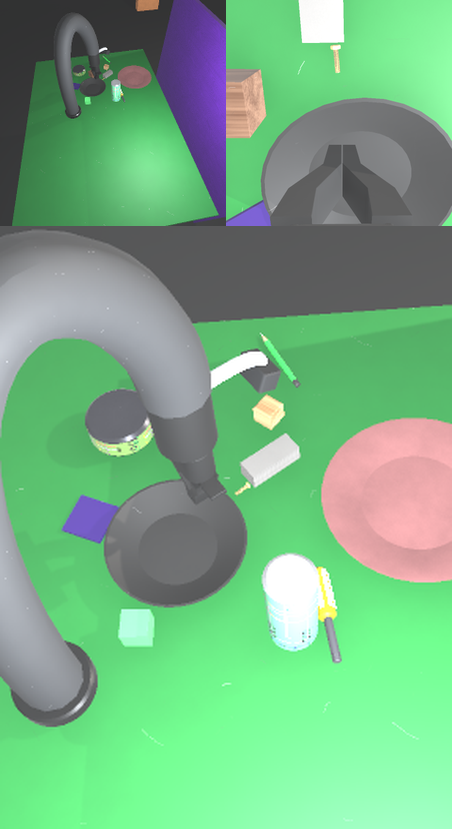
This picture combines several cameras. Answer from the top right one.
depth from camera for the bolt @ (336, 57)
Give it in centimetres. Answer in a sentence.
Measured from the camera, the bolt @ (336, 57) is 17.6 cm away.

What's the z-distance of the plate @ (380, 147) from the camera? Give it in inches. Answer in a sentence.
From the lens, the plate @ (380, 147) is about 8.1 in away.

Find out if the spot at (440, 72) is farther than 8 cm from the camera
Yes.

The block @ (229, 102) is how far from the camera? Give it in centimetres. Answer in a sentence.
The estimated depth of the block @ (229, 102) from the camera is 15.4 cm.

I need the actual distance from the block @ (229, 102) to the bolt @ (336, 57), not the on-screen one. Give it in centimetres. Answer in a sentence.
Going straight from the block @ (229, 102) to the bolt @ (336, 57) covers 7.8 cm.

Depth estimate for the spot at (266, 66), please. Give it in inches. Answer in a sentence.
The camera is separated from the spot at (266, 66) by 7.2 in.

